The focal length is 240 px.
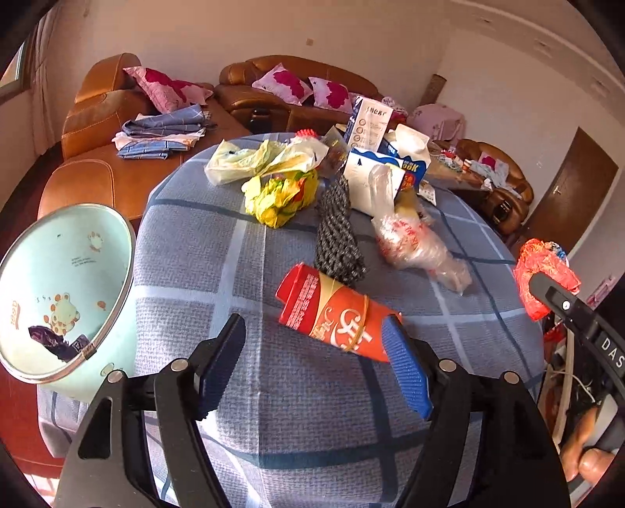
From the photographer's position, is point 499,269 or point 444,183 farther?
point 444,183

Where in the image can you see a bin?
[66,289]

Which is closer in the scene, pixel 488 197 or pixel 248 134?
pixel 248 134

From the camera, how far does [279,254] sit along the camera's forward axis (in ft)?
0.697

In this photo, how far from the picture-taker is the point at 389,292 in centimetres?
21.9

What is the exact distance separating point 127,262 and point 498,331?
0.464 m

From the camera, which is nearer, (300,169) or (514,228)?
(300,169)

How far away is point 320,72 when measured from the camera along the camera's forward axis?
2.072 m

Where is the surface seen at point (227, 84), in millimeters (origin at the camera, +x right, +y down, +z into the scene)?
(-809, -1615, 1743)

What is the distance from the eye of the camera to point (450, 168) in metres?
1.520

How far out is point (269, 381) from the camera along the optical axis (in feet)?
0.412

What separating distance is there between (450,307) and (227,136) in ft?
3.335

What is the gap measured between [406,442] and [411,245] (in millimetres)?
171

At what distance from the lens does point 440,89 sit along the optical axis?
3.164 m

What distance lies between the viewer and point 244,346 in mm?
138

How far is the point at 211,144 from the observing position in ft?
2.681

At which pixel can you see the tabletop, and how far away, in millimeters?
[274, 410], 113 millimeters

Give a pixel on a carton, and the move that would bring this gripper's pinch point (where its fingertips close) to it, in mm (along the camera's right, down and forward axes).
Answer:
(336,313), offset (15, 2, 22)

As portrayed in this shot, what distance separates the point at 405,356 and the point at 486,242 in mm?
402

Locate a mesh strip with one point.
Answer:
[338,235]

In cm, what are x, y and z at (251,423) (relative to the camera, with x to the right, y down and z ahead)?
(-3.3, 9.0, 10.5)
